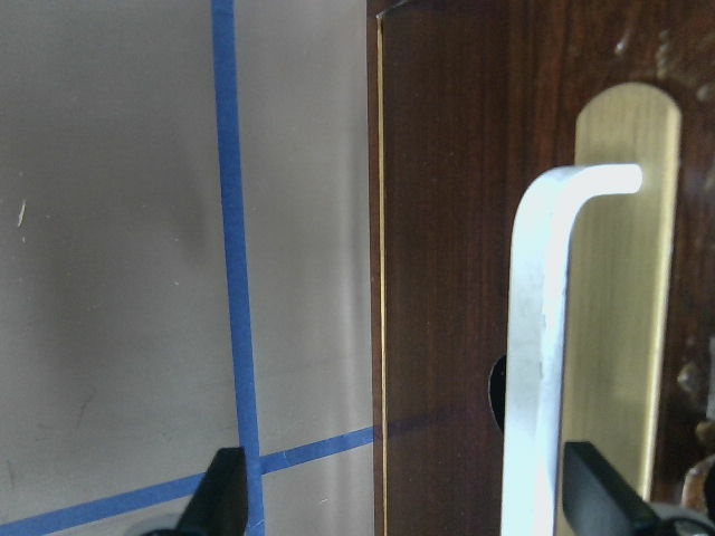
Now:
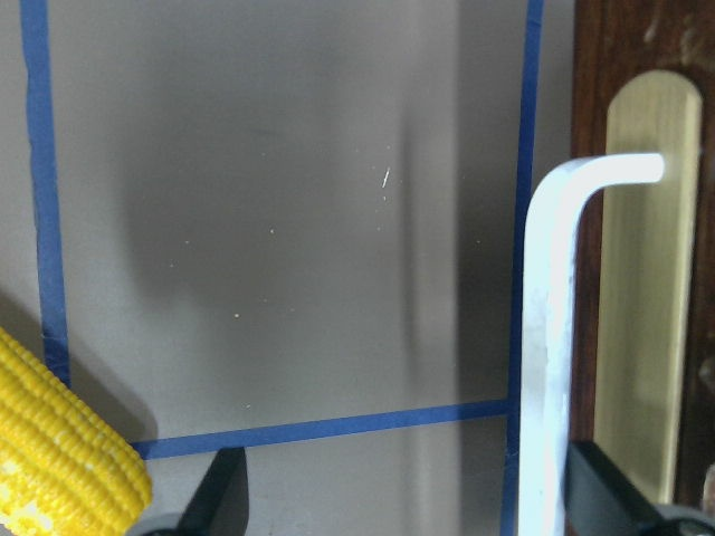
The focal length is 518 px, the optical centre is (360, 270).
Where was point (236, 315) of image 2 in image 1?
out of view
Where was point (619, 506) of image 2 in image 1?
on the gripper
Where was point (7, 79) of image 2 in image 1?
out of view
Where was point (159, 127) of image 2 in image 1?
out of view
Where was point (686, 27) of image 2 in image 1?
moved
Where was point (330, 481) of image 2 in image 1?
out of view
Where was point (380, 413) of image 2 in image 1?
[60, 510]
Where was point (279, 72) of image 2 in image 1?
out of view
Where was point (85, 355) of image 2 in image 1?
out of view
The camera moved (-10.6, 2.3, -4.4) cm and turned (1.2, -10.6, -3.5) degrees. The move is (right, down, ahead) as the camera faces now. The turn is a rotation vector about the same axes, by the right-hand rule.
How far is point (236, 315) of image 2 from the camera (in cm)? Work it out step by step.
In image 1: out of view, so can't triangulate
Depth ≈ 25.8 cm
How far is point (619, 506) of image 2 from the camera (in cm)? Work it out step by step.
In image 1: it moves with the camera, so can't triangulate
Depth ≈ 11.3 cm
